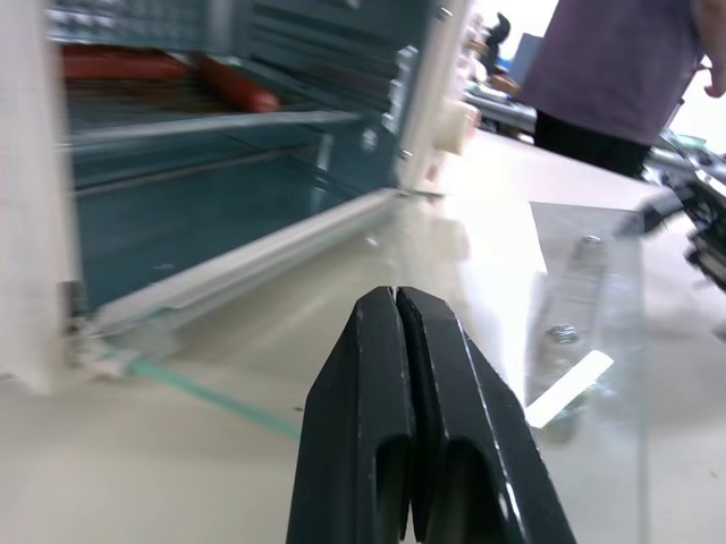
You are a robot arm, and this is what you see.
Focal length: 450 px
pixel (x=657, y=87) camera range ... 94.6 cm
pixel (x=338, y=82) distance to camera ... 35.1 cm
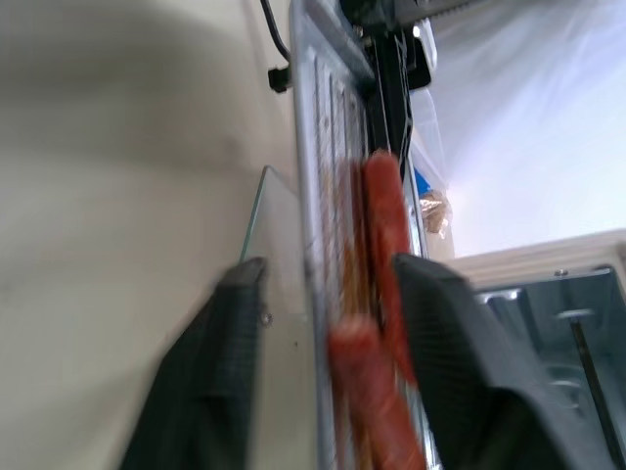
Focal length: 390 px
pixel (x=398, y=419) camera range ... 9.8 cm
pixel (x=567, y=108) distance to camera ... 77.2 cm
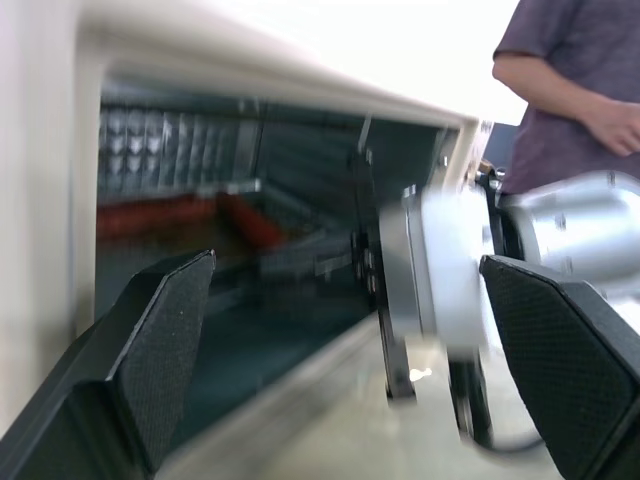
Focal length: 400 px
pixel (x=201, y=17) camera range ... 8.7 cm
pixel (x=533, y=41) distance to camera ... 81.3 cm
